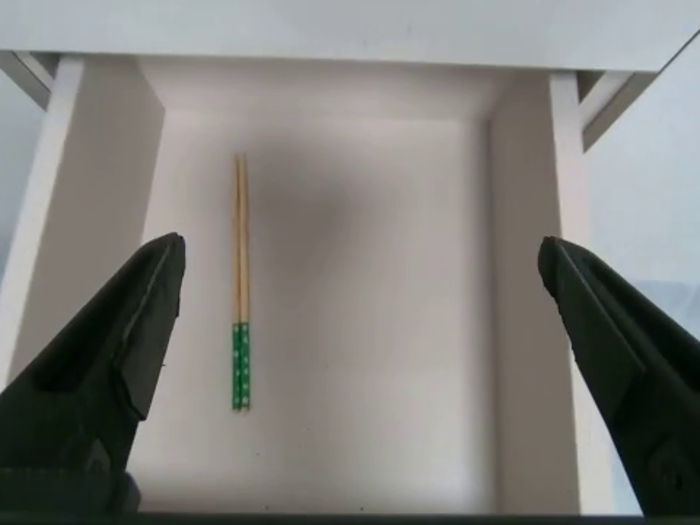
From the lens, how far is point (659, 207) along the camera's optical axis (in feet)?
1.393

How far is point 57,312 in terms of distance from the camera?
316mm

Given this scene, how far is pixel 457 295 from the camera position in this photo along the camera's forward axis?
15.37 inches

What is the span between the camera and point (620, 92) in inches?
11.18

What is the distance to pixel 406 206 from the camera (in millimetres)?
406

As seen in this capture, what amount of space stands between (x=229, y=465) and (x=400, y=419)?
0.142m

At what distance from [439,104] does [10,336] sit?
0.346 metres

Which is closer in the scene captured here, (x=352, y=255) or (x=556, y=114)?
(x=556, y=114)

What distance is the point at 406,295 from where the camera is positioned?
393mm

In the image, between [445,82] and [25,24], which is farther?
[445,82]

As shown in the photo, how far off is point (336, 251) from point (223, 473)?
0.201 m

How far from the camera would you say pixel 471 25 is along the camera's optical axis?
236mm

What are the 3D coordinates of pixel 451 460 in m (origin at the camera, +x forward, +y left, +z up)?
(0.370, -0.077, -0.152)

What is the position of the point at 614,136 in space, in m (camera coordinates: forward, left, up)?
(0.322, -0.175, 0.084)

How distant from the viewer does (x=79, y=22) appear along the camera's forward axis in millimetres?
238

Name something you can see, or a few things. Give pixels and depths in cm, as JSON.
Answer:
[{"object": "chopsticks", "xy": [239, 285], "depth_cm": 40.3}]

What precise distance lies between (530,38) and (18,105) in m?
0.327
